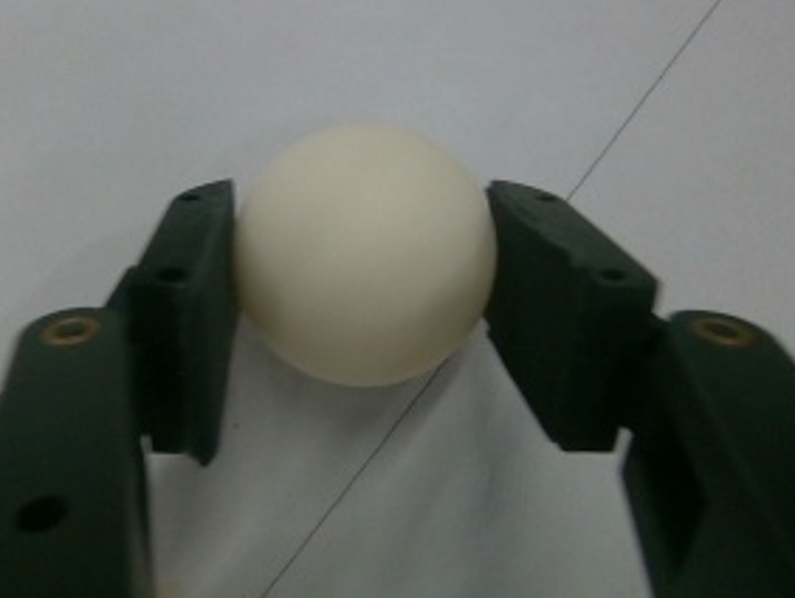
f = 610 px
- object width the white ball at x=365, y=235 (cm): 3.7
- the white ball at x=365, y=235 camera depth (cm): 8.0
